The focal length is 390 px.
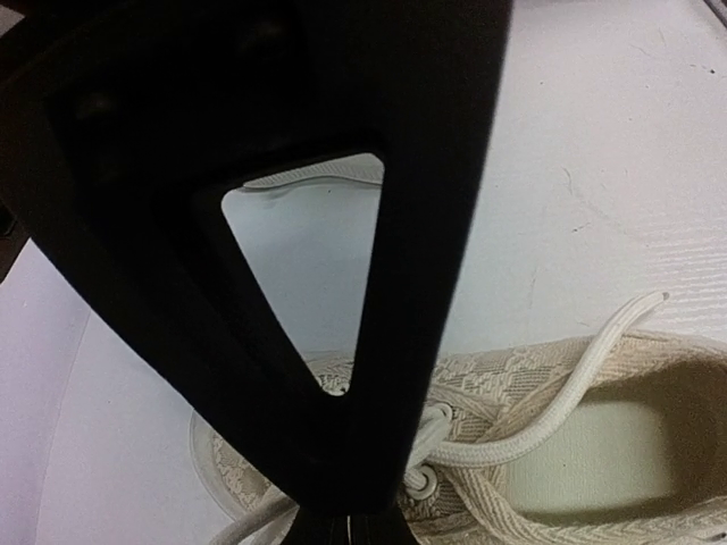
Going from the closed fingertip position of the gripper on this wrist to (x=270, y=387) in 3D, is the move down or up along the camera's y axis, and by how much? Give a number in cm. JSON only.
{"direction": "up", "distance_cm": 3.4}

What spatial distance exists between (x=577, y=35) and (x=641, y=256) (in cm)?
18.4

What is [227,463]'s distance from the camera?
15.0cm

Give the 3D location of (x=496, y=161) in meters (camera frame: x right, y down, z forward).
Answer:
(0.083, -0.060, 0.208)

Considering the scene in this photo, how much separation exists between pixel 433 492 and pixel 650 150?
0.195 meters

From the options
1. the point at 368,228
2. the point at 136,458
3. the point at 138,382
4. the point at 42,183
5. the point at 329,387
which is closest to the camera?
the point at 42,183

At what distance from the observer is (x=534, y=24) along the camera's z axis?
9.66 inches

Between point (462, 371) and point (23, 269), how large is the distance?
585 millimetres

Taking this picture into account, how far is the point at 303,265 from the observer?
25.4 cm

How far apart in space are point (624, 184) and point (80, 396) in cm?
55.2

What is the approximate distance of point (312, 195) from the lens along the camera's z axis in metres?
0.284

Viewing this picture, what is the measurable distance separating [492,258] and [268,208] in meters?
0.190

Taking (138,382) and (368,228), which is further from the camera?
(138,382)

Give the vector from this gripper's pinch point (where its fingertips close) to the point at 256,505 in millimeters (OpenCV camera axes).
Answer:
(-40, 46, 40)

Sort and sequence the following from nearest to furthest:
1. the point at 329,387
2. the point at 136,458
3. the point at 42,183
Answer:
the point at 42,183 → the point at 329,387 → the point at 136,458

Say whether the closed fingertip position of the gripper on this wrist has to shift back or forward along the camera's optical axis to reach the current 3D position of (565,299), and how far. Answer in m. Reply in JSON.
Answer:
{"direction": "forward", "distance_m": 0.061}

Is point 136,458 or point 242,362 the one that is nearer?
point 242,362

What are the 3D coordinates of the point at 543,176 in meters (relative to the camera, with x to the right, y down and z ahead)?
(0.102, -0.048, 0.188)

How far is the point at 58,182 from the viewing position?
0.033 m

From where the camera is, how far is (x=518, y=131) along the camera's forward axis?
0.686 ft

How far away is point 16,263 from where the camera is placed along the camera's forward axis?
0.400 meters

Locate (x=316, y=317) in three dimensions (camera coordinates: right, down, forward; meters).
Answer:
(-0.022, 0.031, 0.227)

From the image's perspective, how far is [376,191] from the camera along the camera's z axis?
0.248 m

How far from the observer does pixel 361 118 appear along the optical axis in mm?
33

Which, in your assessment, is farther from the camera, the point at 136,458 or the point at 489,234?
the point at 136,458

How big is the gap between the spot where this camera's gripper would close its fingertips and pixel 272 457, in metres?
0.050
